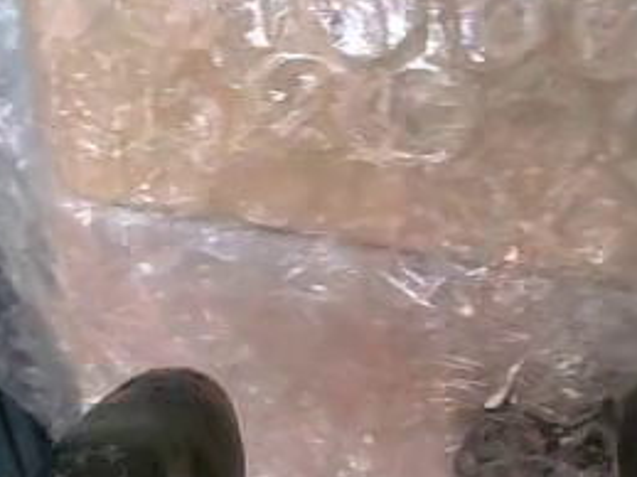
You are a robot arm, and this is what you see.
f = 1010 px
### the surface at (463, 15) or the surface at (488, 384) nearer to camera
surface at (463, 15)

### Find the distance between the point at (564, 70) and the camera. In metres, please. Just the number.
0.095

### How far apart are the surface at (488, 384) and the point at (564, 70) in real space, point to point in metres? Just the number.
0.039

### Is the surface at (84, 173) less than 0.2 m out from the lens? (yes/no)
yes

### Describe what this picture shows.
A blurry close-up of shiny, clear plastic wrapping with round bubbles over a tan and pinkish surface, with dark shapes at the bottom corners.

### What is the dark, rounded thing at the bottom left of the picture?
It looks like the tip of one of the gripper's fingers.

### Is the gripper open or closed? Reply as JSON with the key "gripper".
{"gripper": "open"}

